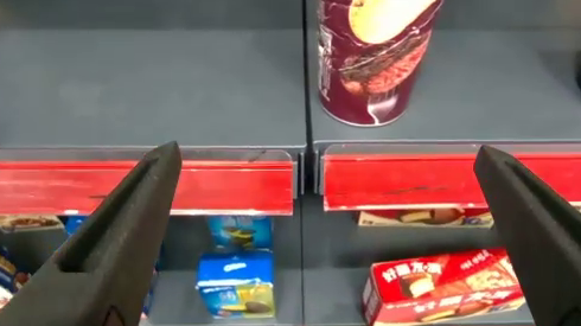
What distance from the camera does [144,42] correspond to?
0.339m

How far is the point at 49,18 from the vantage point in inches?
14.37

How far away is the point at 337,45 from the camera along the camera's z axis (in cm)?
22.9

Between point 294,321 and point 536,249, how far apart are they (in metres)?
0.512

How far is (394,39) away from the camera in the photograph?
21.4cm

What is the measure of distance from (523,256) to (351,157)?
0.518ft

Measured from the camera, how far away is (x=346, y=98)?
9.89 inches

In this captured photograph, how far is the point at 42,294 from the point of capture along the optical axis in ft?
0.234

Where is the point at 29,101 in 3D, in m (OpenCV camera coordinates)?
(-0.195, -0.046, 0.295)

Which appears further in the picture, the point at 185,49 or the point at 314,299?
the point at 314,299

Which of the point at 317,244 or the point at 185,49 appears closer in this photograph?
the point at 185,49

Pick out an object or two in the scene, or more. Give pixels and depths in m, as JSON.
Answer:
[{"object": "maroon can", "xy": [382, 32], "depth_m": 0.212}]

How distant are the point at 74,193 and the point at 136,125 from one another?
6.1cm

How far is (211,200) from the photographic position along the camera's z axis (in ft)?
0.860

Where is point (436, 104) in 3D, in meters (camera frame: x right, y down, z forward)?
(0.106, -0.042, 0.277)

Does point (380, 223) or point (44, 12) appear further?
point (380, 223)

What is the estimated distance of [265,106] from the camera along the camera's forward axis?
285 millimetres

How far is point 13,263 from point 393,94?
55.5 centimetres
